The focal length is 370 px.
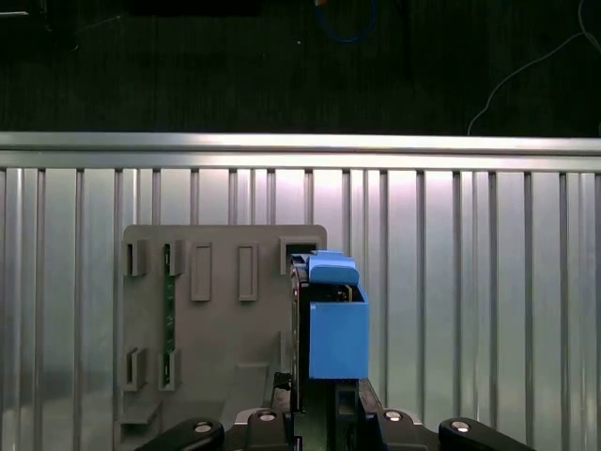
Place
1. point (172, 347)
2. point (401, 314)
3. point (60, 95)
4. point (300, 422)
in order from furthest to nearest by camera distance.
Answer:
point (60, 95) → point (401, 314) → point (172, 347) → point (300, 422)

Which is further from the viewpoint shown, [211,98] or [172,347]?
[211,98]

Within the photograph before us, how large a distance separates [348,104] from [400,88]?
18.1 centimetres

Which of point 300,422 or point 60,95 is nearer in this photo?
point 300,422

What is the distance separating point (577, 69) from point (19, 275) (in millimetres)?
1623

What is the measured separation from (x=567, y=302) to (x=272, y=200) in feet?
1.113

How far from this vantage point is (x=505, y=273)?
399 millimetres

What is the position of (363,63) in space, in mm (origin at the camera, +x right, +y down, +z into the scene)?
(207, -547, 1213)

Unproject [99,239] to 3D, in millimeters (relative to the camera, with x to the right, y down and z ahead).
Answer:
(-209, 9, 381)

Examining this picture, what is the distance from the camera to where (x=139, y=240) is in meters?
0.360

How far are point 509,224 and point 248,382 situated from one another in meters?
0.318

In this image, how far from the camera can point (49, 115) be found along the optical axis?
117.8 centimetres

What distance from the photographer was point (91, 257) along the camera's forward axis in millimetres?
381

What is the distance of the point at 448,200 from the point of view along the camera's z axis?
1.307 ft

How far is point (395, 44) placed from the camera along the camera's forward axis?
122.0cm

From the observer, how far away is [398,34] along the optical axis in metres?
1.222

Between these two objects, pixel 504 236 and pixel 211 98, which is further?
pixel 211 98

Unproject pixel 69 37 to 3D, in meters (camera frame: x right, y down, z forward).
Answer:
(-0.747, -0.622, 1.183)

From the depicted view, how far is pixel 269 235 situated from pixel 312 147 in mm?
102

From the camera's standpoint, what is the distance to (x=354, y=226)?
39.4 centimetres

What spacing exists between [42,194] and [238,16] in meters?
1.060

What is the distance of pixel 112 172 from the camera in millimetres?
383

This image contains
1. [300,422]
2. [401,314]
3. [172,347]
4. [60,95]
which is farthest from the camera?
[60,95]
